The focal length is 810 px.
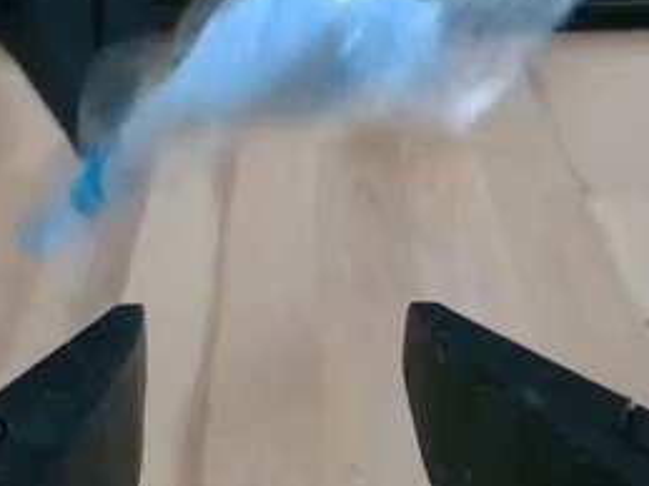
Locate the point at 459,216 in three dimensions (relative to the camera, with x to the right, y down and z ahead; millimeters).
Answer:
(68, -14, 438)

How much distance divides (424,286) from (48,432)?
336 millimetres

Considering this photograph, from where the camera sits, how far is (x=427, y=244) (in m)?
0.421

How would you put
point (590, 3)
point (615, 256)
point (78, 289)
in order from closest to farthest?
point (78, 289) → point (615, 256) → point (590, 3)

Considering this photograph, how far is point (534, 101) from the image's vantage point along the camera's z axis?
533mm

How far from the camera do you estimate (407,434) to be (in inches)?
12.89

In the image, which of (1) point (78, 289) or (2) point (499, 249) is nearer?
(1) point (78, 289)

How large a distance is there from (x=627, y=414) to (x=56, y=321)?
32.7 cm

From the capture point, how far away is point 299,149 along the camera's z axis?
488 mm

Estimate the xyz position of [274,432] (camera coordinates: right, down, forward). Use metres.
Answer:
(-0.021, 0.074, 0.325)

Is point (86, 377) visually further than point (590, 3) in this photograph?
No

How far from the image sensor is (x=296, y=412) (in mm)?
333

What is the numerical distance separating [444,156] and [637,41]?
21.0 cm

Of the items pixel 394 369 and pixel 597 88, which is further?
pixel 597 88

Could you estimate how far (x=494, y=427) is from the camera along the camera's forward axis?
0.279 feet

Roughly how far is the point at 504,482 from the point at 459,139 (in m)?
0.427

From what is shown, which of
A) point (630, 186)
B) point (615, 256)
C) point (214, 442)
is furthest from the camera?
point (630, 186)

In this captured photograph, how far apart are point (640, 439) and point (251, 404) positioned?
10.73 inches

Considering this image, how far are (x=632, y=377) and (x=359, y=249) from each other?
0.435ft

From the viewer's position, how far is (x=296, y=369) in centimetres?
35.1

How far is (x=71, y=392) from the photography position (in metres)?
0.075

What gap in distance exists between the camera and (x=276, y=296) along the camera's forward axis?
385mm

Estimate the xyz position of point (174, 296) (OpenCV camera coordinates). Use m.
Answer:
(-0.073, 0.026, 0.382)
